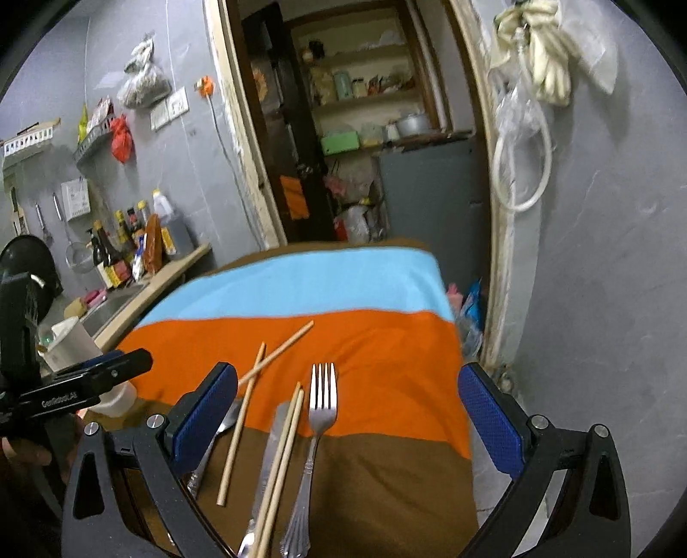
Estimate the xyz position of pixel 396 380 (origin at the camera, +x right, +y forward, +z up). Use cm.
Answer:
(4.4, 22.0, -8.0)

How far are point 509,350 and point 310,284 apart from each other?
93.2 centimetres

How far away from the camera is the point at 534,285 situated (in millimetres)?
712

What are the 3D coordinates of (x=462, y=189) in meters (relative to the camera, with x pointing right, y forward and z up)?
(0.485, 0.969, 0.416)

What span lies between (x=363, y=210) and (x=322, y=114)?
32.98 inches

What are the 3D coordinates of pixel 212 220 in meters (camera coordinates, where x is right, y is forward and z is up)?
(-0.434, 0.765, 0.225)

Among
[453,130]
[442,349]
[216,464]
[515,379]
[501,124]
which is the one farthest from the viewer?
[453,130]

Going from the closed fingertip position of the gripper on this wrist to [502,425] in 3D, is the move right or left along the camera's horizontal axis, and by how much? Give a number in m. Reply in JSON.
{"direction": "right", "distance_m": 0.050}

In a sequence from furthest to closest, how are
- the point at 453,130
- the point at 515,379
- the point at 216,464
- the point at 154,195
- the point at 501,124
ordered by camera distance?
the point at 453,130 > the point at 515,379 > the point at 154,195 > the point at 501,124 > the point at 216,464

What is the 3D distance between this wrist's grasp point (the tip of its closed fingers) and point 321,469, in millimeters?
97

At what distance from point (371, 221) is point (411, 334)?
150.0 cm

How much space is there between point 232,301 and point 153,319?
186mm

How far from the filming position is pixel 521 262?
0.700 meters

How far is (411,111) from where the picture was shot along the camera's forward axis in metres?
1.586

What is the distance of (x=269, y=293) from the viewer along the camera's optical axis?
1.231 feet

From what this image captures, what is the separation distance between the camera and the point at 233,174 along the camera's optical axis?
2.234 feet

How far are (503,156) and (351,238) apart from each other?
1.184 m

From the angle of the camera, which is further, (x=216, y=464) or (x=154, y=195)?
(x=154, y=195)

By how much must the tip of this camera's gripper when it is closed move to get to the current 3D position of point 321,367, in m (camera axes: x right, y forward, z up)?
(-0.024, 0.118, -0.038)

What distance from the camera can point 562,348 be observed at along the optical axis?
0.545 meters

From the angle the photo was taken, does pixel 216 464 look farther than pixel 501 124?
No

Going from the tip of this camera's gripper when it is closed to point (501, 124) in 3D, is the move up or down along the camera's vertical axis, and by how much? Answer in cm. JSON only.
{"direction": "up", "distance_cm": 39.6}

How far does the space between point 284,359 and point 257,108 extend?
78.9 centimetres

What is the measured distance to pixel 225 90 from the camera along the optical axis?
543mm

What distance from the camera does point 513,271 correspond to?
0.723m

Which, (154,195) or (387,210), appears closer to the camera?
(154,195)

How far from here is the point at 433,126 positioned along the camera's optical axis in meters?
1.124
